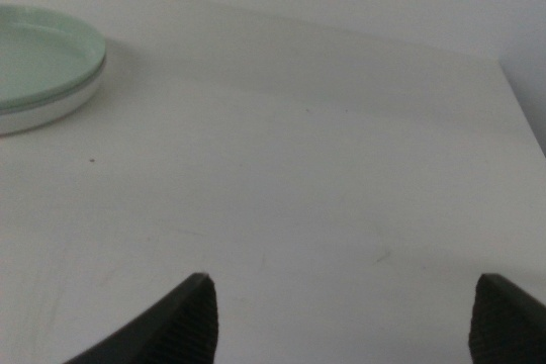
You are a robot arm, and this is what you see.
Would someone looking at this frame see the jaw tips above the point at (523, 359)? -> yes
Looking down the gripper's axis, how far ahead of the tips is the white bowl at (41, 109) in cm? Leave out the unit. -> 23.9
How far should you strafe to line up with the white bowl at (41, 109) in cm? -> 21.8 to the left
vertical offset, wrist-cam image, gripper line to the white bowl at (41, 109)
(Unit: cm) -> 0.5 up
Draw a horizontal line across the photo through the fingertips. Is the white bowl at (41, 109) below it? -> no
